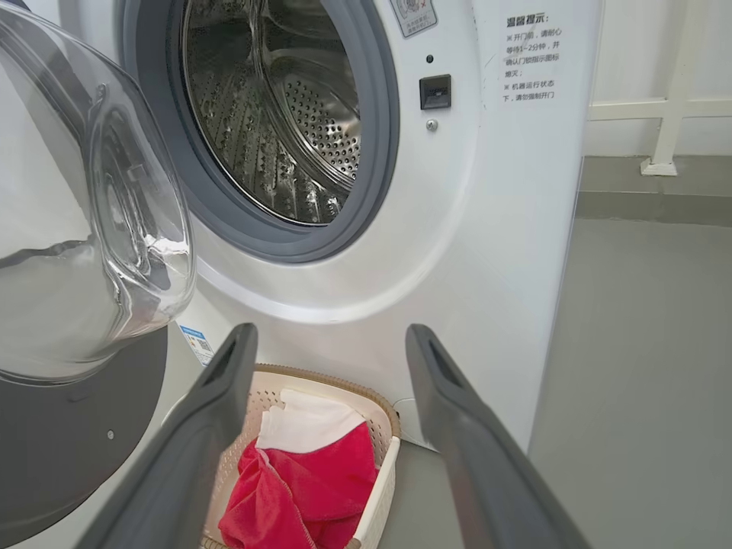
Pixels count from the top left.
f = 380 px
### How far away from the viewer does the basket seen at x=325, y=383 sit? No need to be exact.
Approx. 52 centimeters.

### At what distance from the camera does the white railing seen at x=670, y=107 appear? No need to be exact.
Approx. 102 centimeters.

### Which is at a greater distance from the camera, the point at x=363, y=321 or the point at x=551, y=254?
The point at x=363, y=321.

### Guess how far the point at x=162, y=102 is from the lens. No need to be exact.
Approx. 46 centimeters.

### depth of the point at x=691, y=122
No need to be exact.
Approx. 112 centimeters.

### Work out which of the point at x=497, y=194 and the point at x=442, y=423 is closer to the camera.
The point at x=442, y=423.

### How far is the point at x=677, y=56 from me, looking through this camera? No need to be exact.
Approx. 95 centimeters.

